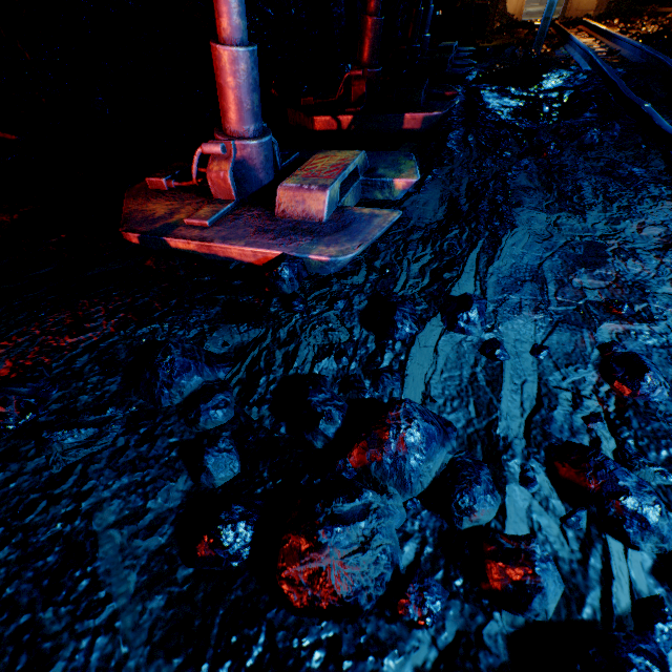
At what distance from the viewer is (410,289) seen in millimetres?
1674

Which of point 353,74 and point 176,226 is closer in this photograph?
point 176,226

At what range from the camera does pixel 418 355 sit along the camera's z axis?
1373 millimetres

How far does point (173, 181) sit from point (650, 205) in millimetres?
3332

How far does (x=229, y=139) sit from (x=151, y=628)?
2.40m

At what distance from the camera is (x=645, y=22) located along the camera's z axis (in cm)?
1118

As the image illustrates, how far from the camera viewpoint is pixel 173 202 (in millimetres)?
2418

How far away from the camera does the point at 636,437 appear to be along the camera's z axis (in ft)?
3.58

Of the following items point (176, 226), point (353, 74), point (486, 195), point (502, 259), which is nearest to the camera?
point (502, 259)

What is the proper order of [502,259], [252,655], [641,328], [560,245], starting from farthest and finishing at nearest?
[560,245], [502,259], [641,328], [252,655]

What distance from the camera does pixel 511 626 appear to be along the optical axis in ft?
2.55

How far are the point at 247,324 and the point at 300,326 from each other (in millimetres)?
252

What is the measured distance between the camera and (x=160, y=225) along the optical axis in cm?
215

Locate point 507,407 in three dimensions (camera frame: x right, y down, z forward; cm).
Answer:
(61, 26, 120)

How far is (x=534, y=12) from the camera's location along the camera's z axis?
2473cm

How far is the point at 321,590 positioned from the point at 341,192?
219cm

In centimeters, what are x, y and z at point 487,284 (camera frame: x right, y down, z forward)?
(76, -26, 168)

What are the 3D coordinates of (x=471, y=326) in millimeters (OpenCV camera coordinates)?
(585, -43, 1445)

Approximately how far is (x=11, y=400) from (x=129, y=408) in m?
0.35

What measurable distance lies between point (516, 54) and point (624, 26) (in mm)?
5850

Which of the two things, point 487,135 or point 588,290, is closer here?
point 588,290

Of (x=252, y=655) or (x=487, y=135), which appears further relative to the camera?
(x=487, y=135)

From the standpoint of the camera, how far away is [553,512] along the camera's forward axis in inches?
37.2
